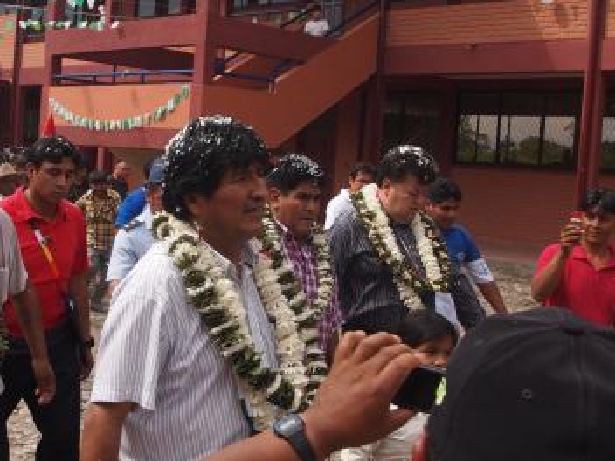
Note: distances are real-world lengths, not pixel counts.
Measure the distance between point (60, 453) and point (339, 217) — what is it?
1.80 meters

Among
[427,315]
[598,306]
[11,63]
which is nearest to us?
[427,315]

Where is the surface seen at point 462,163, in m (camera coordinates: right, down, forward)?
(2.93, -1.30, 17.07)

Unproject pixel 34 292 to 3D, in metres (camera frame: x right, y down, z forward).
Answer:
(-1.24, 0.28, 3.85)

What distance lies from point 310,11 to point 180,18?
326cm

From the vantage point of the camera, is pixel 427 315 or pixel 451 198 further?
pixel 451 198

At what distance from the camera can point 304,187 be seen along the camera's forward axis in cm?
405

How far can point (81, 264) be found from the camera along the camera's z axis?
4519 mm

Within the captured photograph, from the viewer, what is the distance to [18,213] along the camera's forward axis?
171 inches

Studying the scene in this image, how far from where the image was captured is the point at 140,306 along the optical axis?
2.25 meters

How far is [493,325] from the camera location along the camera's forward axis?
1.07m

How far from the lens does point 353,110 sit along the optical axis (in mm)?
17677

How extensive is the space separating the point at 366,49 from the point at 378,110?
1.09m

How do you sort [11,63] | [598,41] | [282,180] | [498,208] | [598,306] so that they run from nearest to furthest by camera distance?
[282,180] → [598,306] → [598,41] → [498,208] → [11,63]

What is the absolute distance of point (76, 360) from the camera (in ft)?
14.3

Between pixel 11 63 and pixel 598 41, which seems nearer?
pixel 598 41

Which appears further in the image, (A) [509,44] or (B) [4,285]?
(A) [509,44]

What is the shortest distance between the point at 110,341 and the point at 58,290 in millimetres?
2237

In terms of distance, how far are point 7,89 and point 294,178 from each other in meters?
21.5

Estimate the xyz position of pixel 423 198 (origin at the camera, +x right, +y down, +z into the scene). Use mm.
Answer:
(620, -177, 4800)

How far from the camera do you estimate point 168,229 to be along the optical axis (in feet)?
8.30

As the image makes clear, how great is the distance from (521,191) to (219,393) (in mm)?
14576

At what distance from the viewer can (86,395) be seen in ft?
21.2
